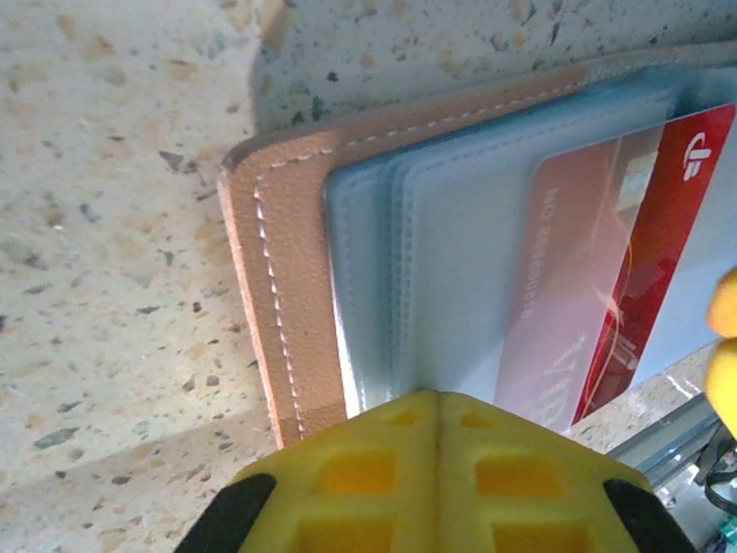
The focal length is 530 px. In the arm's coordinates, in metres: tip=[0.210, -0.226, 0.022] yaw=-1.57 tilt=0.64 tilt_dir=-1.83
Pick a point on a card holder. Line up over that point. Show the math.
Card holder: at (276, 298)
Where the gripper would land: (396, 371)
Error right in the picture ≈ -0.020 m
Error up in the picture ≈ 0.035 m
Picture right, in the arm's axes = (cos(yaw), sin(yaw)) = (cos(-1.57), sin(-1.57)) = (0.001, -1.000)
Picture up, in the arm's axes = (-sin(yaw), cos(yaw)) = (1.000, 0.001)
Move = error right · picture right + error up · picture up = -0.020 · (0.001, -1.000) + 0.035 · (1.000, 0.001) = (0.035, 0.020) m
Goal = tip + move = (0.210, -0.226) + (0.035, 0.020) = (0.245, -0.206) m
Length of the move = √(0.035² + 0.020²) = 0.040 m
Already lined up (within 0.02 m)? 0.040 ≥ 0.02, so no
